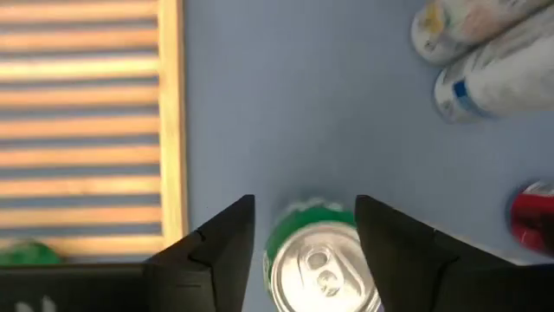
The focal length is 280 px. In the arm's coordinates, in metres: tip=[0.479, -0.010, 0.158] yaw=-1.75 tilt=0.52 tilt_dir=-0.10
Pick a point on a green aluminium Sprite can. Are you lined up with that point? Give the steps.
Green aluminium Sprite can: pixel (318, 277)
Going straight down, the gripper lands at: (299, 208)
Gap right in the image: about 0.007 m
Gap up in the image: about -0.032 m
Image right, in the arm's axes = (cos(yaw), sin(yaw)) = (cos(-1.75), sin(-1.75)) = (-0.178, -0.984)
Image up, in the arm's axes = (-sin(yaw), cos(yaw)) = (0.984, -0.178)
Move = gap right * image right + gap up * image up = 0.007 * (-0.178, -0.984) + (-0.032) * (0.984, -0.178) = (-0.033, -0.001) m
Goal = tip + move = (0.479, -0.010) + (-0.033, -0.001) = (0.446, -0.011) m
Length of the move = sqrt((-0.033)^2 + (-0.001)^2) = 0.033 m
Lined up (within 0.02 m)? 0.033 >= 0.02, so no
